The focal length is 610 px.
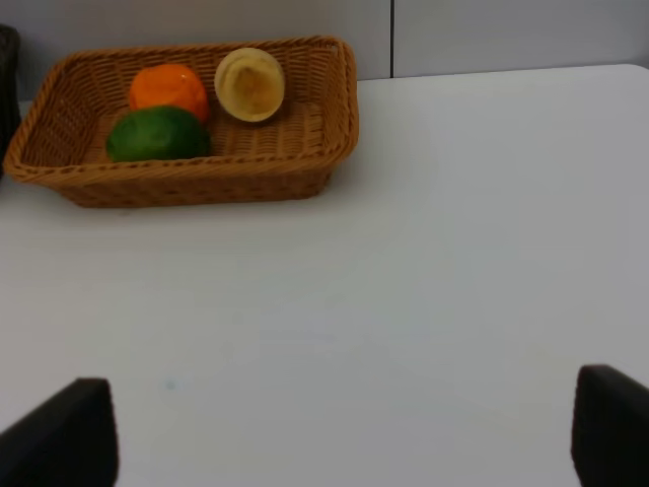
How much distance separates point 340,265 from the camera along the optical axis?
48.2cm

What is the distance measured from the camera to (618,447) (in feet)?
0.339

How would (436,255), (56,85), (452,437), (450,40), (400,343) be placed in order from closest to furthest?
1. (452,437)
2. (400,343)
3. (436,255)
4. (56,85)
5. (450,40)

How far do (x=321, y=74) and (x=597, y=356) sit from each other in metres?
0.364

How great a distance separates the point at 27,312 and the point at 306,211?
0.233 metres

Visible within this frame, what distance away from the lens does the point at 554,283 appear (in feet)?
1.488

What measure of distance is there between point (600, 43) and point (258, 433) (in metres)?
0.531

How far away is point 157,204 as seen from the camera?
0.538 meters

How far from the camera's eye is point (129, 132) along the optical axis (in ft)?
1.671

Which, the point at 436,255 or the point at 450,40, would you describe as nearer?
the point at 436,255

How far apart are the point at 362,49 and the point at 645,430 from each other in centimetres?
59.0

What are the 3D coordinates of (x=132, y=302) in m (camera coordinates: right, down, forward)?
(-0.145, 0.042, 0.470)

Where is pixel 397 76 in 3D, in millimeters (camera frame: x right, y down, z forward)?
(81, -185, 664)

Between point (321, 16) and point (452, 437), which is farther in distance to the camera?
point (321, 16)

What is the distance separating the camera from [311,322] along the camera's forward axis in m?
0.444

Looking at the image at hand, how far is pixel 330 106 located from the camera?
1.919 feet

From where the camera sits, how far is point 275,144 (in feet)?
1.903
